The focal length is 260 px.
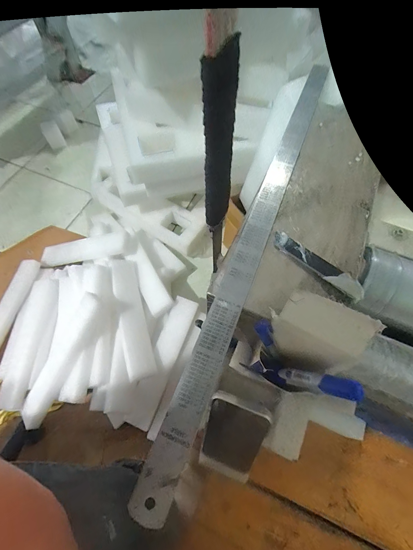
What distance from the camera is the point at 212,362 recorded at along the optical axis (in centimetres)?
21.9

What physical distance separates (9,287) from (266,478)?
0.994 meters

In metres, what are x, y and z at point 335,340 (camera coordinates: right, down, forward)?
(0.104, 0.053, 0.207)

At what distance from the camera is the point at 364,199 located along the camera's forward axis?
0.299 m

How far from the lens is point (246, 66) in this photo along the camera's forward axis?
2.012 feet

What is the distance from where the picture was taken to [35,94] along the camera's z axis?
3.601ft

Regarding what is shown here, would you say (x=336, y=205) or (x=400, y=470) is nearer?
(x=336, y=205)

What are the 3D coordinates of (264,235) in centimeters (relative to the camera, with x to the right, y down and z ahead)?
(6.2, -4.2, 27.4)

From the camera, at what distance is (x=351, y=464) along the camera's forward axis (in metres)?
0.436

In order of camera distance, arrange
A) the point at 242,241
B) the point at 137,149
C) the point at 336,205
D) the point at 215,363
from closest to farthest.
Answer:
the point at 215,363 < the point at 242,241 < the point at 336,205 < the point at 137,149

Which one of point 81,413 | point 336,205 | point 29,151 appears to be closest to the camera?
point 336,205

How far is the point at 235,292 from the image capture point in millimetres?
246

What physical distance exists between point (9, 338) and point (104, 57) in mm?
1487

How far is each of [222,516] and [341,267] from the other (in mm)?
428

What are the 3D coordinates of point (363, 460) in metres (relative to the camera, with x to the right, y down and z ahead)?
(0.267, 0.317, 0.439)

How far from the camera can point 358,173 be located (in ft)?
1.043

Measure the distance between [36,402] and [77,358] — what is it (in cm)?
15.1

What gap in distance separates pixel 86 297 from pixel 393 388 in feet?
2.176

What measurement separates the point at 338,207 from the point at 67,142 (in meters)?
1.365

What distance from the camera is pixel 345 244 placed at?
0.273 metres

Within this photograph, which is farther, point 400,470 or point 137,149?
point 137,149

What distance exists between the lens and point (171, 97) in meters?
0.685

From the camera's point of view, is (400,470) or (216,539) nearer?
(216,539)
